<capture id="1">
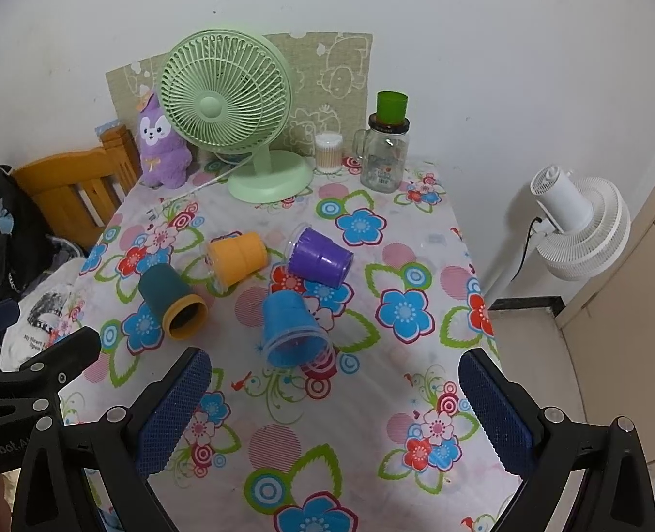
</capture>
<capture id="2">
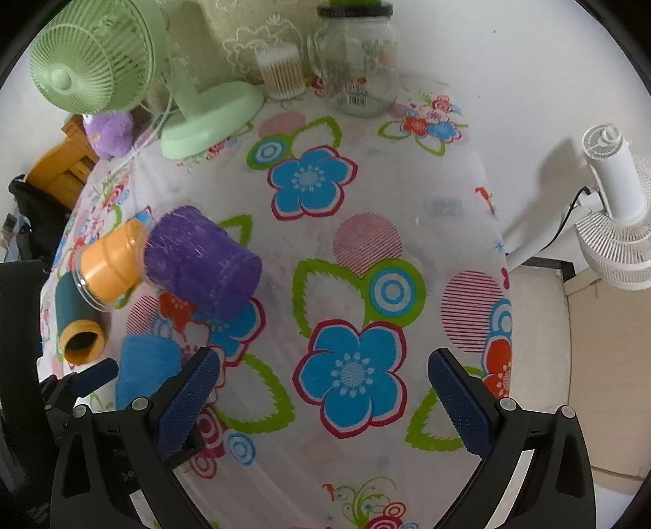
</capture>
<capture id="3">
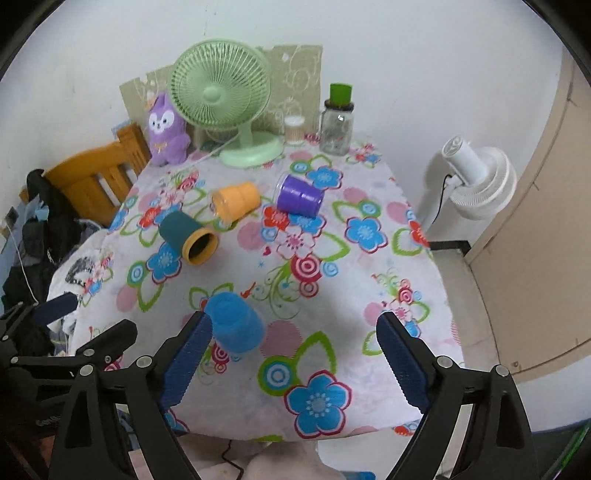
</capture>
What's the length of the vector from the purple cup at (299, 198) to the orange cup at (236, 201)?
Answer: Around 4.3 inches, point to point.
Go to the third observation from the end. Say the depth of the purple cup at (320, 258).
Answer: Roughly 15.1 inches.
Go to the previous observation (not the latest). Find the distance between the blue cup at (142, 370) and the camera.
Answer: Close to 5.2 inches.
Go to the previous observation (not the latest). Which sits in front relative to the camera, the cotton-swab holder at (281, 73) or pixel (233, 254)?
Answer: Pixel (233, 254).
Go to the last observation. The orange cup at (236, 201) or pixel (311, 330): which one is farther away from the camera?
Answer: The orange cup at (236, 201) is deeper.
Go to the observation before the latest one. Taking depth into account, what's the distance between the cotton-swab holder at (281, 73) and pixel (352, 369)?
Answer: Straight line: 13.7 inches.
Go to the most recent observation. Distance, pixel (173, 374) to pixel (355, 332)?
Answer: ~10.9 inches
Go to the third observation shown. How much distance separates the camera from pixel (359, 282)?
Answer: Roughly 13.6 inches from the viewpoint.
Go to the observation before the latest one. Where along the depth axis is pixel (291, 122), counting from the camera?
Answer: 10.2 inches, roughly.
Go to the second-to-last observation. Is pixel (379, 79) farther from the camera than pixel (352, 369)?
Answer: yes
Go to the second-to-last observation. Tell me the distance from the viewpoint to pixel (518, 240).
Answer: Approximately 26.1 inches.
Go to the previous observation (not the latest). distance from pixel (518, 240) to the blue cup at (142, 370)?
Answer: Around 38.4 inches, point to point.
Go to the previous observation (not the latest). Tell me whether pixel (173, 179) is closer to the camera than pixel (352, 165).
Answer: no
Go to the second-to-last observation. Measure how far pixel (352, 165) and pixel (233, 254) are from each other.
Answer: Roughly 5.7 inches in a straight line.
